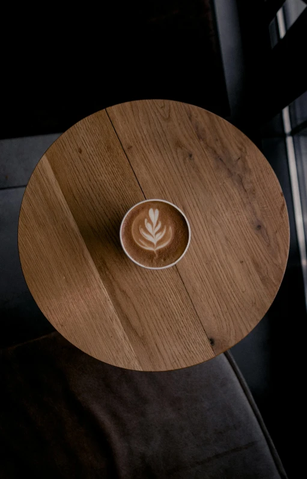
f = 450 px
Between the round wooden table at pixel column 124, row 287 and the coffee cup at pixel column 155, row 234, the distance is 4 inches.
The z-distance from the camera to point column 238, row 382 is 31 inches.
Of the white ceramic cup at pixel column 167, row 265 and point column 4, row 239, the more distant from the viewpoint is point column 4, row 239.
